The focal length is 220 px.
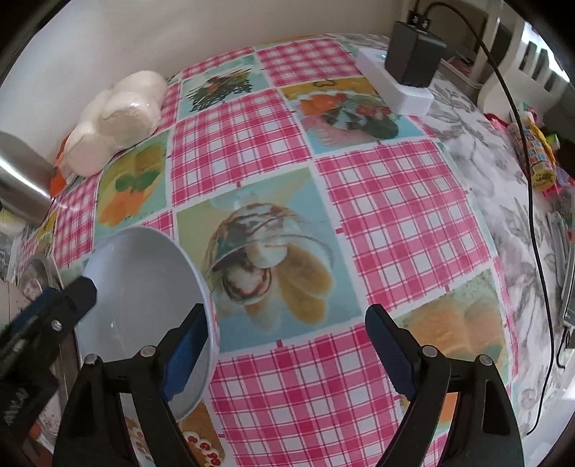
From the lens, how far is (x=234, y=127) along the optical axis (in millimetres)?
183

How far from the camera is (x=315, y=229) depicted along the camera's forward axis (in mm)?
147

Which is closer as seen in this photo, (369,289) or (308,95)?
(369,289)

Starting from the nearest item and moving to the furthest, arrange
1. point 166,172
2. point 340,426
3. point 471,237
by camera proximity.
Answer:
point 340,426 < point 471,237 < point 166,172

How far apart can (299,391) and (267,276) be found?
7.9 cm

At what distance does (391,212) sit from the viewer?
144mm

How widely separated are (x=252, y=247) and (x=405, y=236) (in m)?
0.11

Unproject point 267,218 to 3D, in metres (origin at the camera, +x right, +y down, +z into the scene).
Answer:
(-0.014, -0.020, 0.153)

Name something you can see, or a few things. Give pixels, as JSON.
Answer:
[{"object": "black adapter", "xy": [406, 72]}]

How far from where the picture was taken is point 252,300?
13.9 cm

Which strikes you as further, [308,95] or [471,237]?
[308,95]

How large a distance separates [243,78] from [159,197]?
18.5 centimetres

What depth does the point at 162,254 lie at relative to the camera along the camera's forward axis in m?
0.13

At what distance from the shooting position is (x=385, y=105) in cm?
17.8

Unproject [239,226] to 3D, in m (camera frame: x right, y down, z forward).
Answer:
(-0.034, -0.015, 0.154)

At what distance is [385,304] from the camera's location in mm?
128

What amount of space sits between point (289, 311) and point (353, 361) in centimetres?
5.3

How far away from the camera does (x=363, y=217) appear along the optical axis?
0.15 m
